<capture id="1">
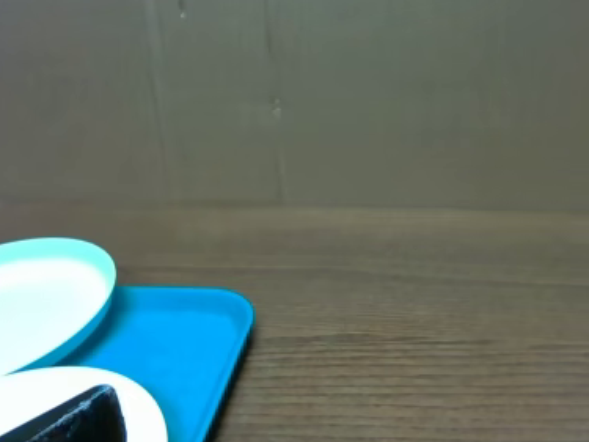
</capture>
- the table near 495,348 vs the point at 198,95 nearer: the table near 495,348
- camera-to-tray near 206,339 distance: 0.416 m
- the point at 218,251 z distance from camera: 0.562 m
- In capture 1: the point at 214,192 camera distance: 0.679 m
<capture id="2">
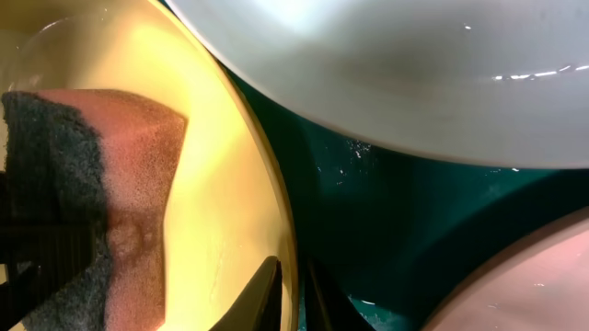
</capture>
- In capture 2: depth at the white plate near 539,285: 0.076 m
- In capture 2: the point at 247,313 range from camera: 0.060 m
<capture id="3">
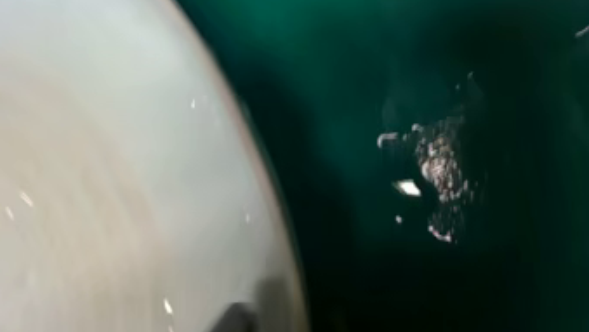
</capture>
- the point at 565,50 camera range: 0.083 m
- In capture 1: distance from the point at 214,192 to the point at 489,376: 0.434 m
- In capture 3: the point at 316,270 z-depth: 0.100 m
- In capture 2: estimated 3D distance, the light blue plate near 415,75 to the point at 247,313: 0.069 m
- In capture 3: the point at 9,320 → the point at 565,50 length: 0.121 m
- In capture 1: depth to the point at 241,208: 0.663 m
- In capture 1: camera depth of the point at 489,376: 0.348 m
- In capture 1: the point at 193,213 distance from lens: 0.658 m
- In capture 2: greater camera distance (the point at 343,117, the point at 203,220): the point at 203,220
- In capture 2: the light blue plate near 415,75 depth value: 0.077 m
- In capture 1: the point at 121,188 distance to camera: 0.709 m
